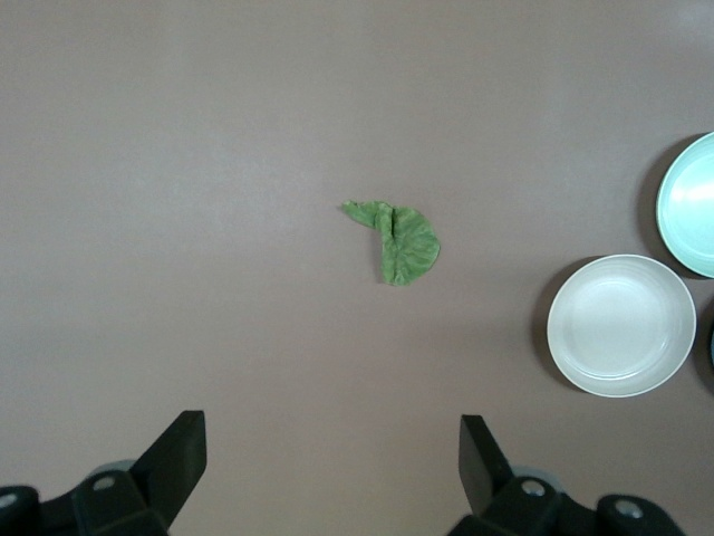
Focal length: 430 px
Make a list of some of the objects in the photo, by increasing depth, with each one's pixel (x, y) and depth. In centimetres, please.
light turquoise plate: [685, 198]; 57.5 cm
white plate: [620, 325]; 59.9 cm
green leaf: [411, 247]; 60.2 cm

